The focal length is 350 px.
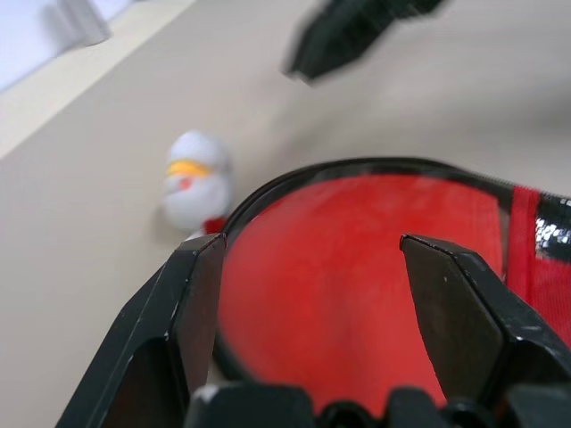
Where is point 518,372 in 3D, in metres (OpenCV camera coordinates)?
(0.040, 0.026, 0.060)

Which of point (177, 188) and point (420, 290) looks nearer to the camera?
point (420, 290)

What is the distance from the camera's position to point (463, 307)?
2.77 inches

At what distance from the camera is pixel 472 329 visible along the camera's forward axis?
6.7 cm

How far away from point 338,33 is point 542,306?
166mm

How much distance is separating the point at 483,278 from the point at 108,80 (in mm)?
582

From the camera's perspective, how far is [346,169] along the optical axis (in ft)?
0.784

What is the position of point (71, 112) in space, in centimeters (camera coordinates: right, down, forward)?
(-28.8, -14.3, 46.5)

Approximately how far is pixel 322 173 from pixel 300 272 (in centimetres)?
7.8

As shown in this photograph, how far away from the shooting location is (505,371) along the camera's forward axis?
0.061 m

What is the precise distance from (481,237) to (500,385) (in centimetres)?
13.8

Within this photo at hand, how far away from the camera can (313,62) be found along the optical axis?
0.202 meters

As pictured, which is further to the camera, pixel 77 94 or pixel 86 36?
pixel 86 36

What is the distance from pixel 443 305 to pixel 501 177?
19.7 centimetres

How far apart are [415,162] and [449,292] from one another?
0.539 feet

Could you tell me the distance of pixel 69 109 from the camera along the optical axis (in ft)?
1.565

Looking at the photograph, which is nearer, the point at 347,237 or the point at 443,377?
the point at 443,377

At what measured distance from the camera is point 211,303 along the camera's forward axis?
0.267 feet

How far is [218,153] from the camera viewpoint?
0.845 ft

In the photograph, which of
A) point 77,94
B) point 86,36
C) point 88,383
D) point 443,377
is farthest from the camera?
point 86,36

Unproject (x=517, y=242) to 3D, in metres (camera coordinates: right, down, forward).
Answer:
(0.113, 0.012, 0.171)

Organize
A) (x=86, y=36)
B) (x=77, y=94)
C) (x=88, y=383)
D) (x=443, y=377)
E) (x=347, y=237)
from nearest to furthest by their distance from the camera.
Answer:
(x=88, y=383), (x=443, y=377), (x=347, y=237), (x=77, y=94), (x=86, y=36)

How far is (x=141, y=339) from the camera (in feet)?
0.193
